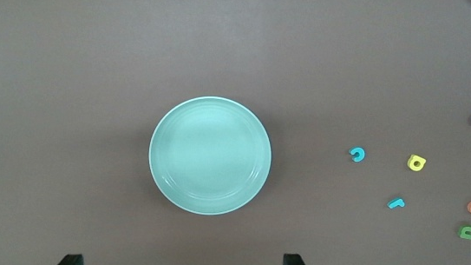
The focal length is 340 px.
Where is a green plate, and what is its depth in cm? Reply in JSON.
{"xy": [209, 148], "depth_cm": 56.0}
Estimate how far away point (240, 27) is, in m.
0.528
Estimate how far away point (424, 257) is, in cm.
60.5
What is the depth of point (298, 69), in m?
0.540
